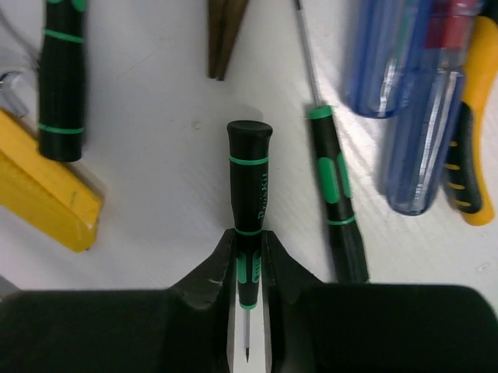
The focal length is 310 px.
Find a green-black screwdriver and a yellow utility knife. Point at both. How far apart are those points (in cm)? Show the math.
Green-black screwdriver: pixel (250, 136), depth: about 11.6 cm
Yellow utility knife: pixel (465, 178), depth: about 12.4 cm
Difference across the image: about 9.0 cm
Depth difference = 12.4 - 11.6 = 0.8 cm
Distance = sqrt(difference across the image^2 + depth difference^2) = sqrt(9.0^2 + 0.8^2) = 9.0 cm
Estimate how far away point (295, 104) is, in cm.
12.5
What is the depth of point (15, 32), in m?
0.118
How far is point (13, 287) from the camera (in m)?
0.173
